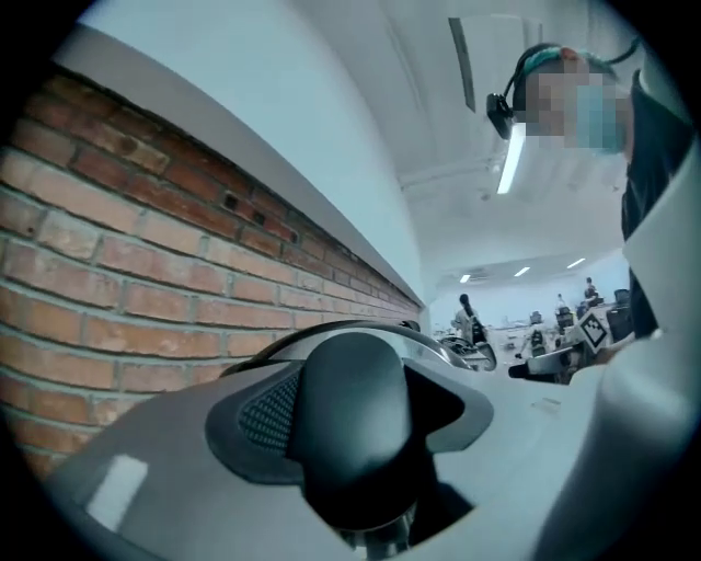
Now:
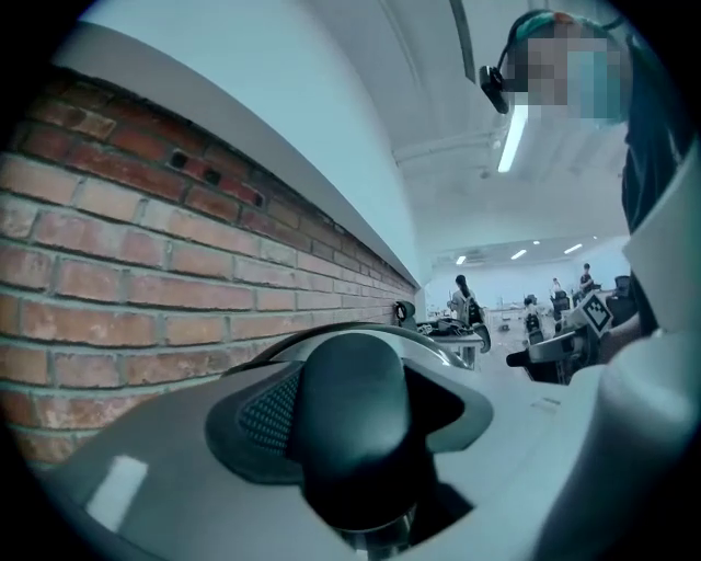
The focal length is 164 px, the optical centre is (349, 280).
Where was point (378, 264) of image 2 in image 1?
[386, 287]
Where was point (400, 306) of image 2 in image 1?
[406, 325]
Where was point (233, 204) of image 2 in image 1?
[276, 242]
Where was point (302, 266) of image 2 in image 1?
[327, 292]
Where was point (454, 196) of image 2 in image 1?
[456, 217]
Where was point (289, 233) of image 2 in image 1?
[317, 265]
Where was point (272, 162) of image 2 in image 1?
[308, 209]
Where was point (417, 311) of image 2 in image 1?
[422, 330]
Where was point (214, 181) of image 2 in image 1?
[260, 222]
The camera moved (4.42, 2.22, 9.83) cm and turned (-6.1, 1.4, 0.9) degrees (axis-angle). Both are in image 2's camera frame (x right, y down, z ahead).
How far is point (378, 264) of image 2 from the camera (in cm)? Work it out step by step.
Match in image 1: (386, 287)
Lens distortion: small
Corrected for the turn = (386, 287) rotated by (6.1, -1.4, -0.9) degrees = (382, 269)
Disparity in y = 269 - 264 = 5 px, too small to triangulate
Depth ≈ 111.0 cm
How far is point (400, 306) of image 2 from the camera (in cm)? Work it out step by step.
Match in image 1: (406, 325)
Lens distortion: small
Corrected for the turn = (406, 325) rotated by (6.1, -1.4, -0.9) degrees = (401, 306)
Disparity in x = 401 - 400 = 1 px, too small to triangulate
Depth ≈ 134.1 cm
